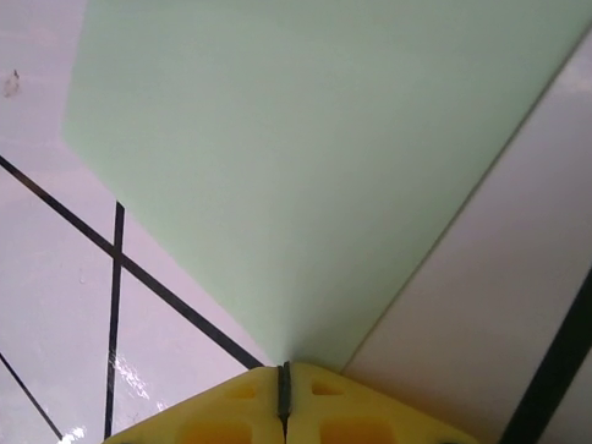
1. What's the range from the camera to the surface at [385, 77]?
~7.1 centimetres
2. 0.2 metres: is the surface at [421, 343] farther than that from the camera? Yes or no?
No
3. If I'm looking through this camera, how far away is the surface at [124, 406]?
~14.7 centimetres
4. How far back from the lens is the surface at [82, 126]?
~12.8 centimetres
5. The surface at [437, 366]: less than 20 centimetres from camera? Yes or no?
Yes
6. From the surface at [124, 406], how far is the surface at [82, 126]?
~8.5 centimetres
